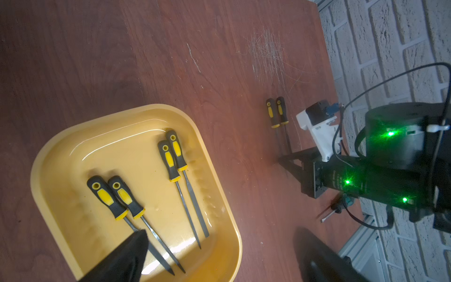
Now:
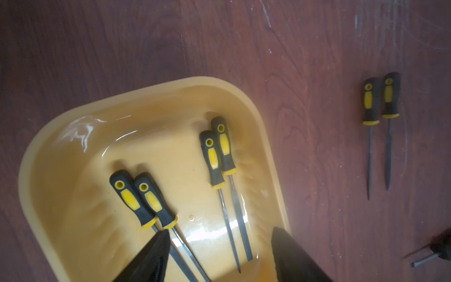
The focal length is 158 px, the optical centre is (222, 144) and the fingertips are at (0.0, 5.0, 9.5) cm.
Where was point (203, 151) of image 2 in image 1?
[161, 154]
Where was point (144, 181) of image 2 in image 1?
[117, 181]
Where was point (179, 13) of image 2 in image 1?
[135, 65]
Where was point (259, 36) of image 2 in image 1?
[193, 78]
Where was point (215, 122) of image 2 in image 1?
[168, 133]
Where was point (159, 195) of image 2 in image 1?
[129, 190]
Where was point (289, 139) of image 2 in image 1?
[223, 142]
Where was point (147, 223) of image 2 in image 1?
[120, 215]
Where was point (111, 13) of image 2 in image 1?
[83, 65]
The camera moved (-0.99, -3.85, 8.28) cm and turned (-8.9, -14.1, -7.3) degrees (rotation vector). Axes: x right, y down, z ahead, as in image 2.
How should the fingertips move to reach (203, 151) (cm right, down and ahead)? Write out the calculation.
Same point in image 1: (161, 154)
Lens distortion: small
Corrected for the turn = (161, 154) rotated by (8.9, 14.1, 7.3) degrees = (203, 124)
Shift in y = 124 − 151 = -27 px
Pixels from centre = 124 − 144 = -20 px
Depth = (focal length × move down − pixels from centre × move ahead) / shift = (158 × (-3.85) − (-20) × 8.28) / (-27) = (-608.3 − (-165.6)) / (-27) = -442.7 / (-27) = 16.4 cm
Right of the camera = (x − centre x) × depth / focal length = (203 − 222) × 16.4 / 158 = -2.0 cm
Down from the camera = (y − centre y) × depth / focal length = (151 − 144) × 16.4 / 158 = 0.7 cm
Offset = (right, down, depth) − fingertips = (-2.0, 0.7, 16.4) − (0.0, 5.0, 9.5) = (-2.0, -4.3, 6.9) cm
Between the fingers? no
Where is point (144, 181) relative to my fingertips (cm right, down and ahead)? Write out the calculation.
Same point in image 1: (117, 181)
Lens distortion: small
Corrected for the turn = (117, 181) rotated by (8.9, 14.1, 7.3) degrees = (165, 144)
Shift in y = 144 − 181 = -37 px
Pixels from centre = 144 − 144 = 0 px
Depth = (focal length × move down − pixels from centre × move ahead) / shift = (158 × (-3.85) − 0 × 8.28) / (-37) = (-608.3 − 0) / (-37) = -608.3 / (-37) = 16.4 cm
Right of the camera ≈ -8.1 cm
Down from the camera ≈ 3.6 cm
Offset = (right, down, depth) − fingertips = (-8.1, 3.6, 16.4) − (0.0, 5.0, 9.5) = (-8.1, -1.4, 6.9) cm
Between the fingers? no
